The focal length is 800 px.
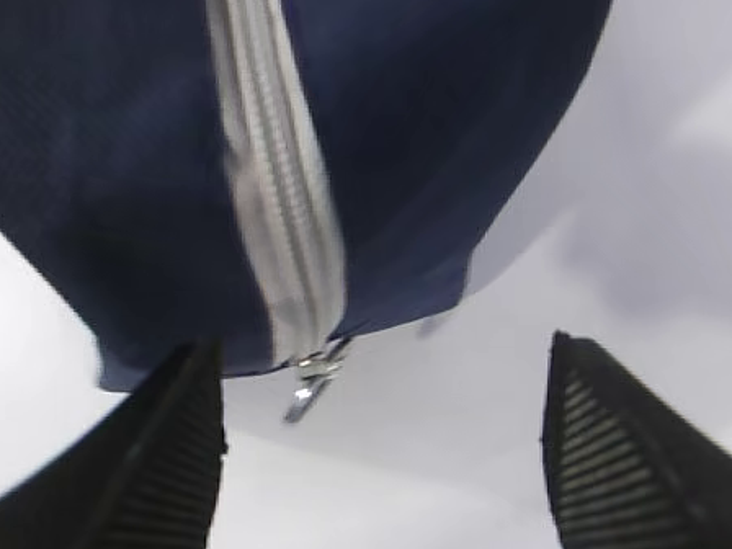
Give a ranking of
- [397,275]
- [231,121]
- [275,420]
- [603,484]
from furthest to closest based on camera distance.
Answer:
1. [275,420]
2. [397,275]
3. [231,121]
4. [603,484]

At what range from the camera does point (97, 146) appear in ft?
0.405

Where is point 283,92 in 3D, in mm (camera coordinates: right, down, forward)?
(-13, -28, 121)

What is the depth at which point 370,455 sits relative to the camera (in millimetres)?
293

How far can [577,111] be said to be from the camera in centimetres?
31.5

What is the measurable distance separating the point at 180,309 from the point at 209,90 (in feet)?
0.145

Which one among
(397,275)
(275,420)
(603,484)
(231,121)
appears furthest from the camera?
(275,420)

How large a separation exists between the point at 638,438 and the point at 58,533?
59 millimetres

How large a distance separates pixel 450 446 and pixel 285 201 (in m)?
0.184

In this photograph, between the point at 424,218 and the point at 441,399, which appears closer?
the point at 424,218

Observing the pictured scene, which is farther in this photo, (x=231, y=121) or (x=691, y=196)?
(x=691, y=196)

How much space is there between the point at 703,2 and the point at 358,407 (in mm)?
215

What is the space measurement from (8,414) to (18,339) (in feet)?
0.088

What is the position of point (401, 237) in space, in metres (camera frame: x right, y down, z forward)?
(0.007, -0.007, 0.153)

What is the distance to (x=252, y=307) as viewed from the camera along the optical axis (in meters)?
0.152

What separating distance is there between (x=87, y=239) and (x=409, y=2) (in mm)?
63

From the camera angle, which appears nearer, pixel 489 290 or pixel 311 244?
pixel 311 244

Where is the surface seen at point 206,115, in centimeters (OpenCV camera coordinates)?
(-2.4, -2.4, 12.2)

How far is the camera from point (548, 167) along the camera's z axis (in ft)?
1.022

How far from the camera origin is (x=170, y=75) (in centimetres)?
12.1

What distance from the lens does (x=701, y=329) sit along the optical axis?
0.981ft

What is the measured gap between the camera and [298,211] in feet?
0.434

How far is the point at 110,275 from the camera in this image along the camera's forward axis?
13.7cm
